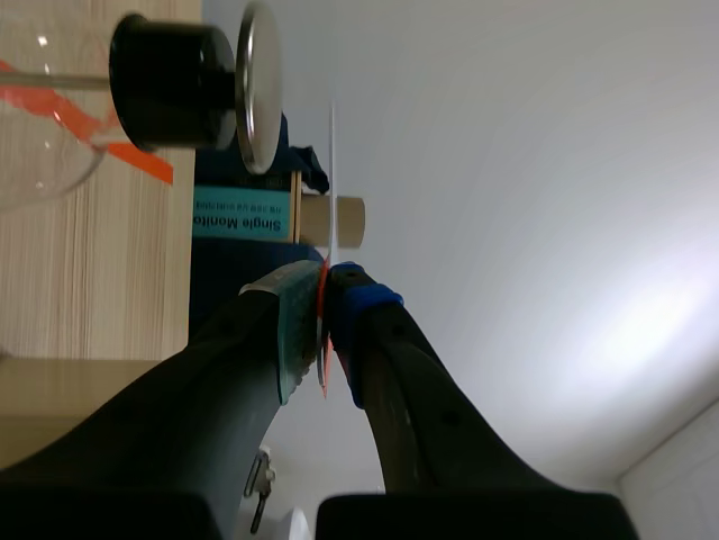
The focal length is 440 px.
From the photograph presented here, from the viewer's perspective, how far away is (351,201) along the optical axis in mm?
636

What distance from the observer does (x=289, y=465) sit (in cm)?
221.3

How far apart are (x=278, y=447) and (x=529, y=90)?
6.091 ft

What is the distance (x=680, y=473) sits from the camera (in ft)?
5.941

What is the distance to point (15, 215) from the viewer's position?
0.767 feet

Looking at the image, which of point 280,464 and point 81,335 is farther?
point 280,464

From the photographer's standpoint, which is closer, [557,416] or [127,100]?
[127,100]

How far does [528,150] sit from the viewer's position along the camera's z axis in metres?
1.022

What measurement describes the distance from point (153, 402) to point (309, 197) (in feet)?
1.881

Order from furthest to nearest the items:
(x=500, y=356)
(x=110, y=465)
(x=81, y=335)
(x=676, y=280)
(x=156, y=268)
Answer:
(x=500, y=356) → (x=676, y=280) → (x=156, y=268) → (x=81, y=335) → (x=110, y=465)

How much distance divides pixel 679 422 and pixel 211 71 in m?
2.267

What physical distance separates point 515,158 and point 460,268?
1.168 ft

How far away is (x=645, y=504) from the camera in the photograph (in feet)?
6.613

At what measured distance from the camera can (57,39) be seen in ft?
0.392

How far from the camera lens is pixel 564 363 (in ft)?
5.105

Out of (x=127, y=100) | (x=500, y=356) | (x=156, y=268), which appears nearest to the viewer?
(x=127, y=100)

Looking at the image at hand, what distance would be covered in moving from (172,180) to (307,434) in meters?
1.776

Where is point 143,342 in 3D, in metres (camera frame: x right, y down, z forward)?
(-0.197, 0.066, 0.386)

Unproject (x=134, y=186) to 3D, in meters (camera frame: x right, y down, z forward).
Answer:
(-0.192, -0.067, 0.361)

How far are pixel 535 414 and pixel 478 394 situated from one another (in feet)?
0.982

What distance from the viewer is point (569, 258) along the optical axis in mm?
1227

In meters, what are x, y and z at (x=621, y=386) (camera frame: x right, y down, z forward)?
(0.962, 0.448, 1.638)

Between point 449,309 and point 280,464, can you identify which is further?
point 280,464
